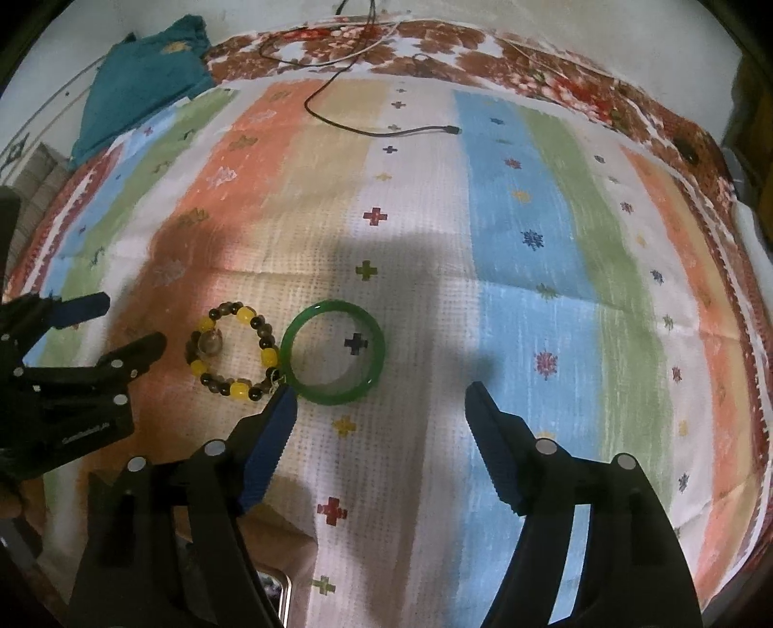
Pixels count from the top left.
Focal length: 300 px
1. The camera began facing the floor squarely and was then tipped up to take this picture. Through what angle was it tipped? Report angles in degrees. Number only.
24
